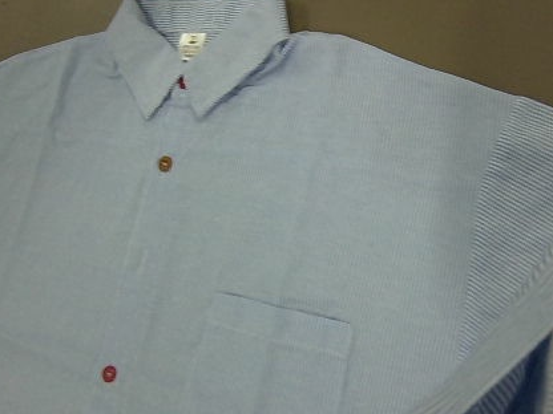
From where the picture was taken, the spot at pixel <24, 352> is about 53.1cm away.
From the viewpoint of this photo, the spot at pixel <193, 61> is 51.1cm away.
Out of the spot at pixel <483, 77> and the spot at pixel <449, 390>, closest to the camera is the spot at pixel <449, 390>.
Comparing the spot at pixel <118, 44> and the spot at pixel <505, 49>, the smaller distance from the camera belongs to the spot at pixel <505, 49>.
As far as I can tell, the spot at pixel <467, 143> is 39.3cm from the camera.
